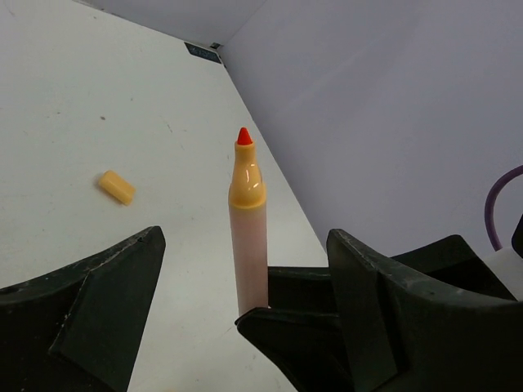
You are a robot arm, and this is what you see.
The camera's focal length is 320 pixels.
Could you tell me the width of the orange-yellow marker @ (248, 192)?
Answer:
Approx. 1.3 cm.
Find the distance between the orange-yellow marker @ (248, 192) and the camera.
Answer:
Approx. 11.2 cm.
